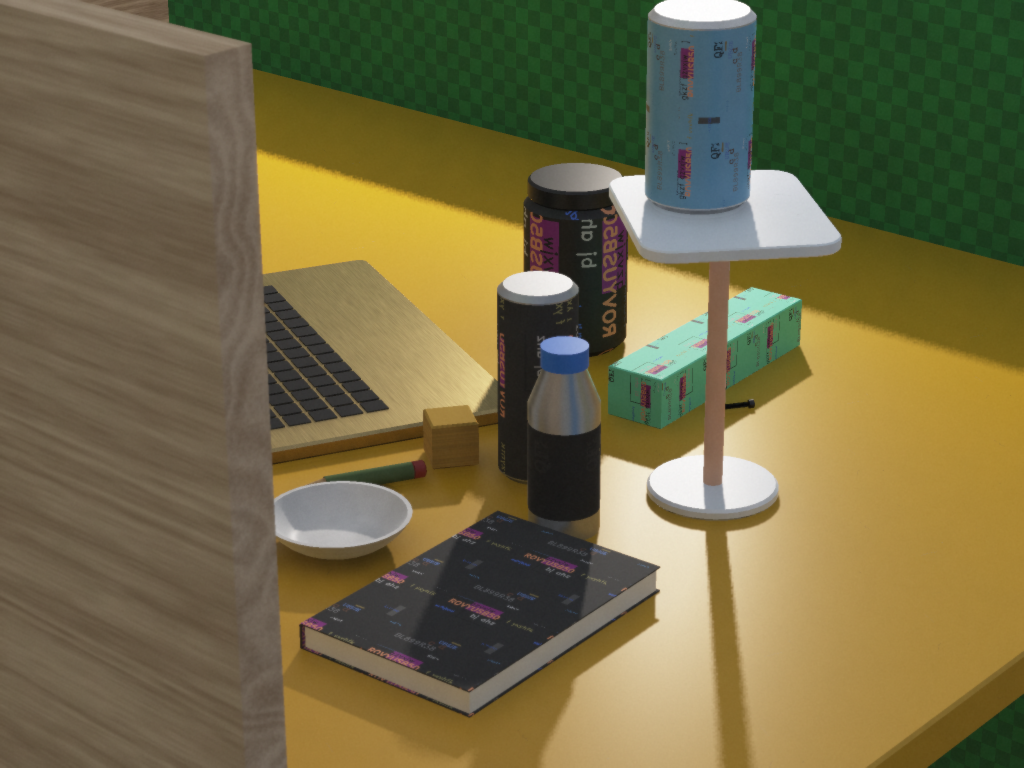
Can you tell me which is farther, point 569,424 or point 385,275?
point 385,275

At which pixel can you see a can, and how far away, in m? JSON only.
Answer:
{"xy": [699, 105], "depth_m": 1.413}

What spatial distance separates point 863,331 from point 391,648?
0.614m

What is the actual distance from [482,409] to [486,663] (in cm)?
35.9

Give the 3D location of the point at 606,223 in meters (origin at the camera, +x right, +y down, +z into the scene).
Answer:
(0.069, -0.117, 1.703)

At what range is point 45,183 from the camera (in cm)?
80.9

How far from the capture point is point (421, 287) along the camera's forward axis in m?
1.881

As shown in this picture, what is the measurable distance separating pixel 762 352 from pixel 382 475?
0.334 m

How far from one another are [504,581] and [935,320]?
565 mm

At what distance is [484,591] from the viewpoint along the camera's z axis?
1373 mm

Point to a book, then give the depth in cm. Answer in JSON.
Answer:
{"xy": [480, 611], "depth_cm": 135.1}

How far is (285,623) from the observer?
54.09 inches

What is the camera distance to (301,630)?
4.399 ft

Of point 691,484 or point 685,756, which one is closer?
point 685,756

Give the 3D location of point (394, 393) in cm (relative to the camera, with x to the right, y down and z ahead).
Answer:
(-8.3, 0.7, 165.5)

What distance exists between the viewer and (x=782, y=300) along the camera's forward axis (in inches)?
68.79

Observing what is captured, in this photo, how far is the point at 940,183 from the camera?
6.392 feet

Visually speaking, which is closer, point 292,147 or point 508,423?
point 508,423

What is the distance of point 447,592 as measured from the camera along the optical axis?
4.503 ft
